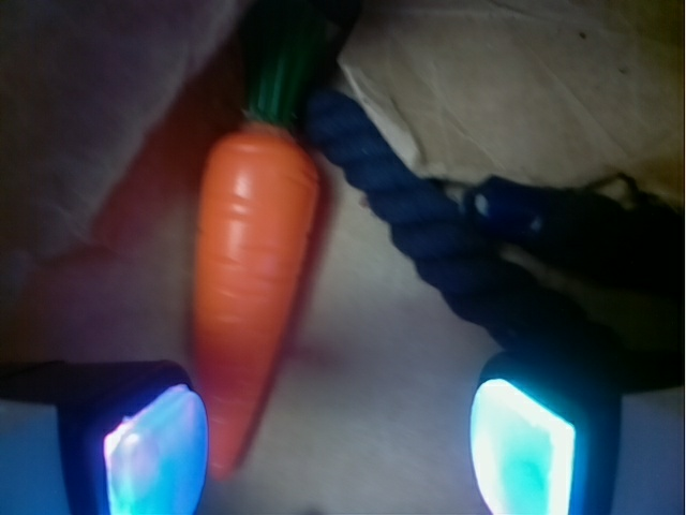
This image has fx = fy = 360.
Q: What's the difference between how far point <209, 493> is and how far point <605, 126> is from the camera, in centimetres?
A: About 2.6cm
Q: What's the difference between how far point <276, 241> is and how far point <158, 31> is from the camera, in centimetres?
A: About 2.8cm
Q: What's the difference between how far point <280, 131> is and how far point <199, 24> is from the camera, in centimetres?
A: About 2.7cm
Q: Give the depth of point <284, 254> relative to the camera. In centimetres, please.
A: About 9.0cm
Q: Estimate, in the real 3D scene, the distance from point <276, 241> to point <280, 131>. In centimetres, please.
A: About 2.8cm
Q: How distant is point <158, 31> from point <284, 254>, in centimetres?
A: About 5.3cm
